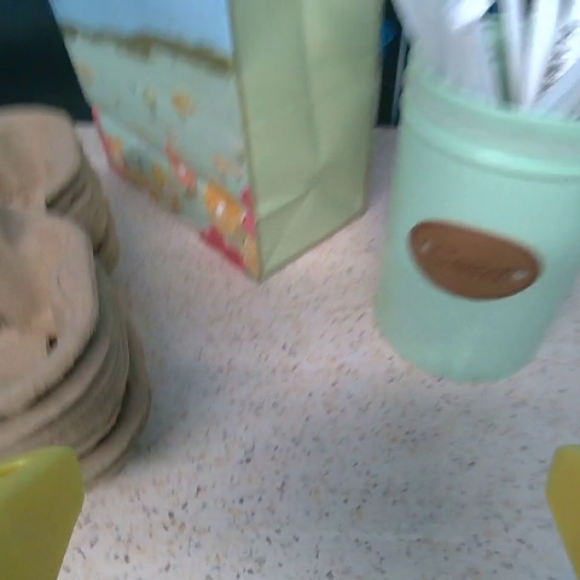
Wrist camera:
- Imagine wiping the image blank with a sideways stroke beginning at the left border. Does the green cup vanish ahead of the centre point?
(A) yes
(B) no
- (B)
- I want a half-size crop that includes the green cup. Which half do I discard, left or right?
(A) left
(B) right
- (A)
